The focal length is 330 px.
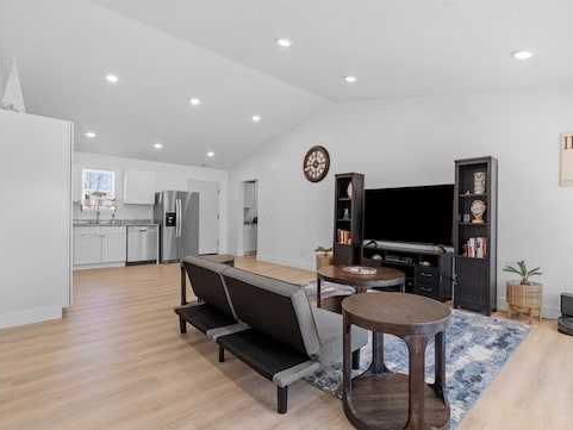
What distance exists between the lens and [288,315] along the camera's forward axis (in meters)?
1.97

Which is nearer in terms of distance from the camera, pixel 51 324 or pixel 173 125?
pixel 51 324

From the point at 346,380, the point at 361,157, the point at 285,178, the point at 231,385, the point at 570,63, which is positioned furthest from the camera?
the point at 285,178

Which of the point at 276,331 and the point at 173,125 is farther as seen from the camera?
the point at 173,125

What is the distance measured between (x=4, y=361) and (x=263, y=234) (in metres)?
5.17

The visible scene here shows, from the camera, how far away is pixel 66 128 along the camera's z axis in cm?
374

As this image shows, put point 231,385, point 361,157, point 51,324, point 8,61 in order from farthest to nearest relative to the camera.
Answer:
point 361,157 > point 8,61 > point 51,324 > point 231,385

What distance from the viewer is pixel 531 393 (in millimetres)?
2088

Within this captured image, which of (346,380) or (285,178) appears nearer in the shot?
(346,380)

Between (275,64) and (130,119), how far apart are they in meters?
3.12

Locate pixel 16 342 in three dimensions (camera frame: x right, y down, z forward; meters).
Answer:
(-2.34, 1.11, 3.09)

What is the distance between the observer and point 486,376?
2.30 metres

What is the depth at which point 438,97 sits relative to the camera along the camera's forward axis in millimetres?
4541

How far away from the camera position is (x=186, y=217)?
775cm

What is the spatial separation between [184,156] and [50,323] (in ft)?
15.8

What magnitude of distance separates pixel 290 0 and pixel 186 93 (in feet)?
10.1

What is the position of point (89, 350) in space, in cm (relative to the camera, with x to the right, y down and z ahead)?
(-161, 112, 289)

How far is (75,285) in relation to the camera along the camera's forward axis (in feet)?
17.3

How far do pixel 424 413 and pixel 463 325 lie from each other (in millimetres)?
2006

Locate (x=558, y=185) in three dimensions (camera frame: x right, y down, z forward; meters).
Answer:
(3.02, -0.33, 3.50)

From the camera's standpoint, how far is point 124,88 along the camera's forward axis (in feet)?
16.4

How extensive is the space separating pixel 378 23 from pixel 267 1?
0.93 meters

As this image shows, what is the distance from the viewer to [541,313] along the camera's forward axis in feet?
11.5
